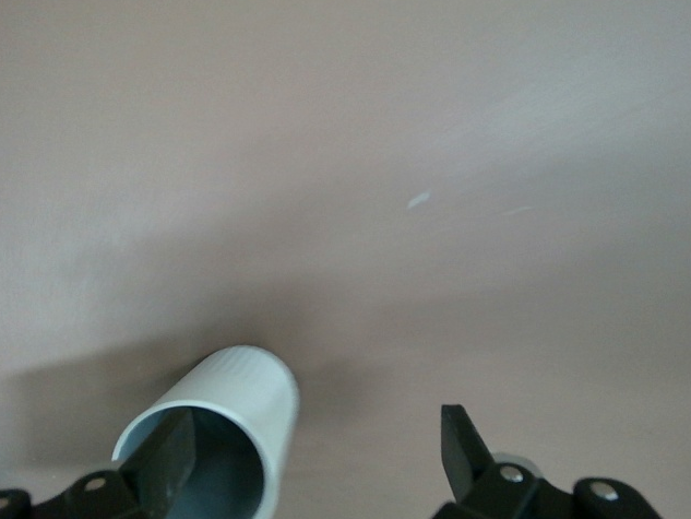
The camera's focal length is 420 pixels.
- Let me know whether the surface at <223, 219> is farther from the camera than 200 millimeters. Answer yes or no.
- Yes
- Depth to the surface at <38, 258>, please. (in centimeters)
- 29.5 centimeters
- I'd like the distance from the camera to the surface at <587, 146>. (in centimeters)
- 27.3 centimeters
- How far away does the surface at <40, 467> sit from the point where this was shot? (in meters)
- 0.312 meters
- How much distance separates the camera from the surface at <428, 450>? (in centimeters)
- 30.0 centimeters
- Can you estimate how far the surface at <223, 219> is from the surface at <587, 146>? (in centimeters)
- 24.5 centimeters
